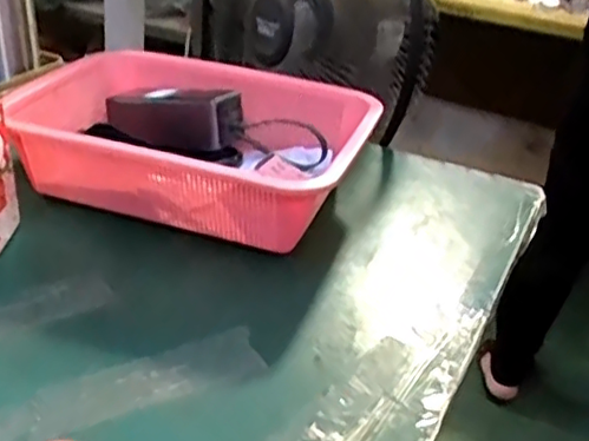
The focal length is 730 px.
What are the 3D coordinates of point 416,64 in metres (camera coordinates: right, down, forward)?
(0.121, -0.156, 0.731)

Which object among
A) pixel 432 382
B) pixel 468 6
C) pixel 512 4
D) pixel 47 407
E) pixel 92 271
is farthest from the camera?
pixel 468 6

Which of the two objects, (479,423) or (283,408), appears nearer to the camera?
(283,408)

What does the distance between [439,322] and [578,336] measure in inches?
41.01

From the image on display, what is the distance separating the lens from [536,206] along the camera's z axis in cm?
66.7

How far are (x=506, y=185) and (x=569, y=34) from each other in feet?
1.848

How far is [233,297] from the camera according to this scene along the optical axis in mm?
529

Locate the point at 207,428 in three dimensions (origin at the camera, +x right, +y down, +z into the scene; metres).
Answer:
(-0.050, 0.119, 0.413)

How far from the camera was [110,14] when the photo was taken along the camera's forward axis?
28.37 inches

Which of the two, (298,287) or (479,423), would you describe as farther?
(479,423)

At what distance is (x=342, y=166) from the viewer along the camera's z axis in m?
0.535

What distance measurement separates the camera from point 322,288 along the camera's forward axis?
0.551 m

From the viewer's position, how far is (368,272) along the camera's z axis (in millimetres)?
573

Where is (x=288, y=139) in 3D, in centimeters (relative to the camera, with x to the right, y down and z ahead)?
(-0.6, -7.7, 69.5)

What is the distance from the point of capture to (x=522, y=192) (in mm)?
685

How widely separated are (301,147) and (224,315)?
0.741 ft

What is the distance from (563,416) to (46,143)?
1248mm

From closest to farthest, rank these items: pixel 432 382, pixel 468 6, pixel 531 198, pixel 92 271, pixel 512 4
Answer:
pixel 432 382, pixel 92 271, pixel 531 198, pixel 512 4, pixel 468 6

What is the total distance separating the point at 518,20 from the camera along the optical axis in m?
1.332

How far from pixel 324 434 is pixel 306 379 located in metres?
0.054

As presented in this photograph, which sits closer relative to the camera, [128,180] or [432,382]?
[432,382]

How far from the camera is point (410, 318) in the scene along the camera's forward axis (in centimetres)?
51.4

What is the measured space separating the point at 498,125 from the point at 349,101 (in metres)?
1.237
